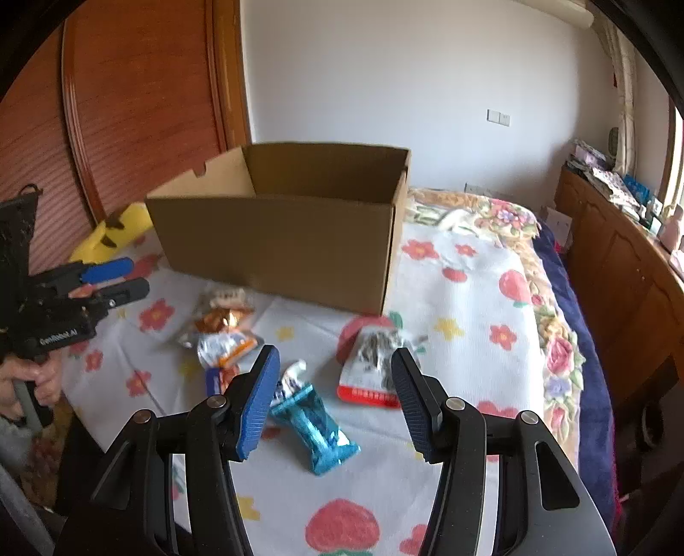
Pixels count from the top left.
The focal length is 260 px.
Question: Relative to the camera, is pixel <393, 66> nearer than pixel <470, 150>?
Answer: yes

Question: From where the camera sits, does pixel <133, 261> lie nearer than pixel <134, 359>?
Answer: no

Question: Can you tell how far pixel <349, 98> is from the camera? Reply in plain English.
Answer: Relative to the camera, pixel <349, 98> sits at a depth of 155.4cm.

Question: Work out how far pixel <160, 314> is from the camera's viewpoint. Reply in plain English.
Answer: The range from the camera to pixel <160, 314> is 26.9cm.

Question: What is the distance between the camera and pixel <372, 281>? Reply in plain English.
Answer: The z-distance from the camera to pixel <372, 281> is 23.4cm.

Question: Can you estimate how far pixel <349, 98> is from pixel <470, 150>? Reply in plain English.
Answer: Between pixel <470, 150> and pixel <349, 98>, the distance is 93.2cm.

